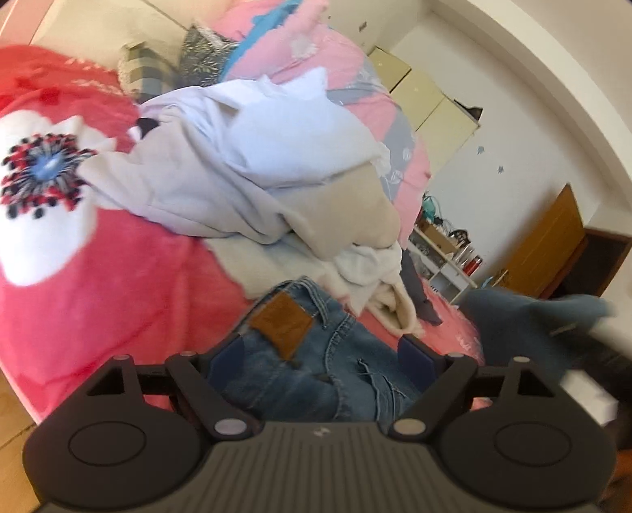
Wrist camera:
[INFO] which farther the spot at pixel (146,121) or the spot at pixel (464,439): spot at pixel (146,121)
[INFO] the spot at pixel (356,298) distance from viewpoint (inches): 17.2
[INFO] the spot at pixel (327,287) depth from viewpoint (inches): 14.8
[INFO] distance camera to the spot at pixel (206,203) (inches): 10.8
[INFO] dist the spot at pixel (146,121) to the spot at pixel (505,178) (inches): 115.7
